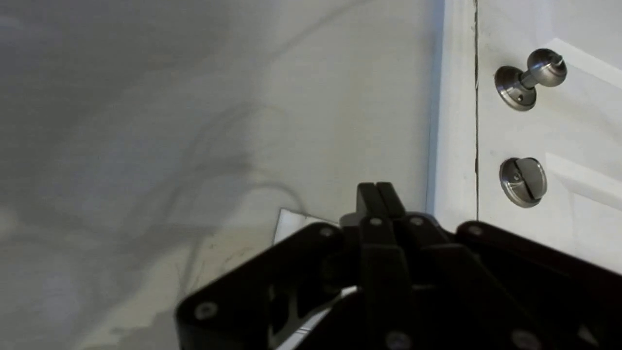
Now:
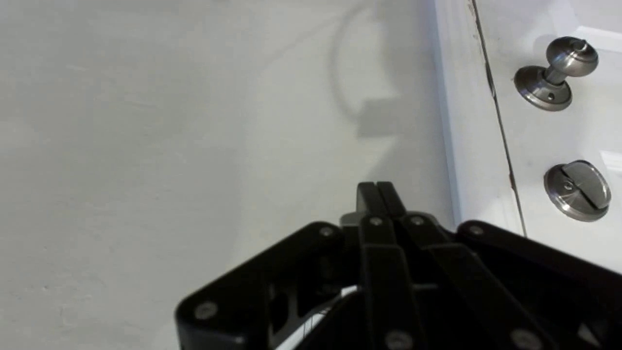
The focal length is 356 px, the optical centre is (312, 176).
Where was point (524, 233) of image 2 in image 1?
[476, 210]
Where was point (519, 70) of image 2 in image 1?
[500, 67]
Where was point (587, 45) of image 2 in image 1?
[561, 61]
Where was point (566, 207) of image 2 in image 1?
[512, 193]
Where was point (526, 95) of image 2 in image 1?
[501, 91]
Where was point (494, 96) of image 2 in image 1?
[476, 88]
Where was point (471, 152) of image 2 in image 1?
[450, 136]
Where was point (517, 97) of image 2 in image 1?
[494, 92]
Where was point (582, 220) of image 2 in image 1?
[520, 206]
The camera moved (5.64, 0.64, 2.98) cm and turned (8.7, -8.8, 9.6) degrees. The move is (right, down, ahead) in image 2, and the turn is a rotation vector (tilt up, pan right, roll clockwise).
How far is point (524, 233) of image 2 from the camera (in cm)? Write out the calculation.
In image 1: (476, 210)
Lens distortion: small
With the camera's turn undone = (476, 210) rotated by (-8.7, 8.8, -9.6) degrees = (561, 235)
Parallax in x = 561 - 524 = 37 px
Pixels from centre = 561 - 312 = 249 px
Depth = (focal length * move right - pixels from centre * move ahead) / parallax = (356 * 5.64 - 249 * 2.98) / 37 = (2007.84 - 742.02) / 37 = 1265.82 / 37 = 34.2 cm
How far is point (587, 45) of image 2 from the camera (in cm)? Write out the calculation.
In image 1: (561, 61)
Lens distortion: small
With the camera's turn undone = (561, 61) rotated by (-8.7, 8.8, -9.6) degrees = (616, 61)
Parallax in x = 616 - 587 = 29 px
Pixels from centre = 616 - 312 = 304 px
Depth = (focal length * move right - pixels from centre * move ahead) / parallax = (356 * 5.64 - 304 * 2.98) / 29 = (2007.84 - 905.92) / 29 = 1101.92 / 29 = 38.0 cm
